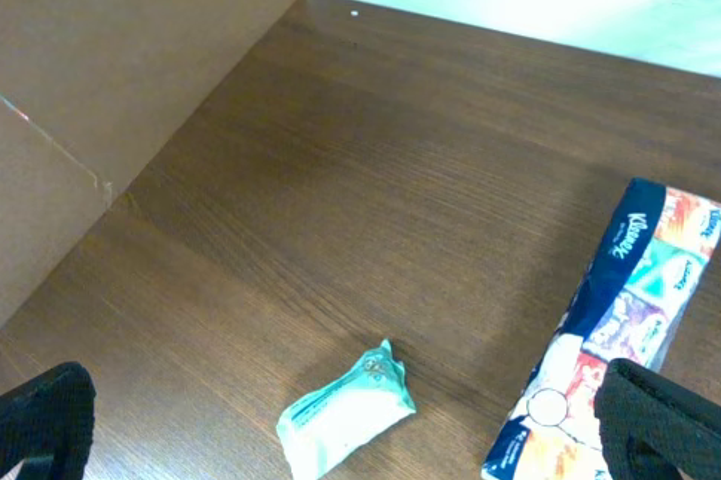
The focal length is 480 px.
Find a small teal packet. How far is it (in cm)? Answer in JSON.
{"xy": [344, 412], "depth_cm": 36.6}
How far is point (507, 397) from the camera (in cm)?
38.7
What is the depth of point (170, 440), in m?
0.433
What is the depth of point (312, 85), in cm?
62.9
